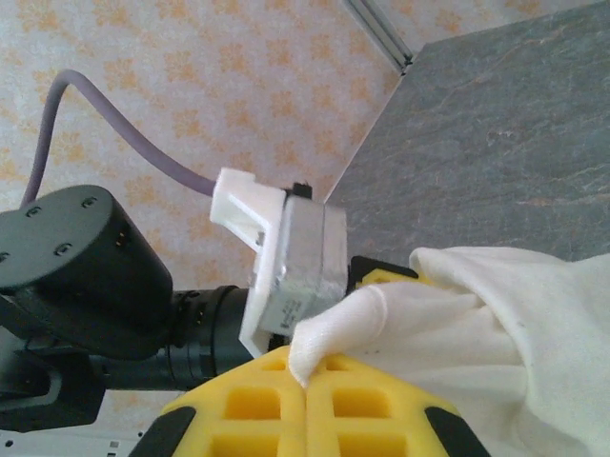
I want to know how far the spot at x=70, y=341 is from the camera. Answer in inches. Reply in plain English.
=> The spot at x=70, y=341 sits 6.2 inches from the camera.
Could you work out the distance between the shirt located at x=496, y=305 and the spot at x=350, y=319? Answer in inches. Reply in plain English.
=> The estimated distance from the spot at x=350, y=319 to the shirt located at x=496, y=305 is 2.9 inches.
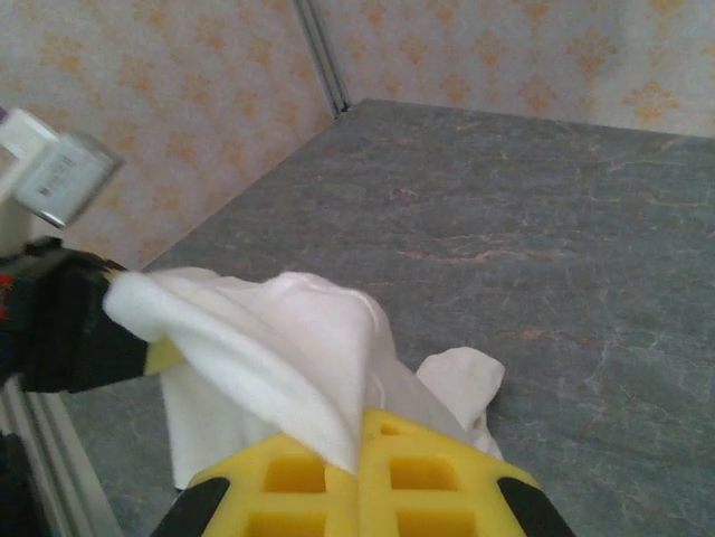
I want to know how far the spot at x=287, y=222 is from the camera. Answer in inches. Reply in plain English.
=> The spot at x=287, y=222 sits 25.3 inches from the camera.
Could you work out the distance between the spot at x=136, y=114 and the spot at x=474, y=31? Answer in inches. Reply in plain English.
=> The estimated distance from the spot at x=474, y=31 to the spot at x=136, y=114 is 20.6 inches.
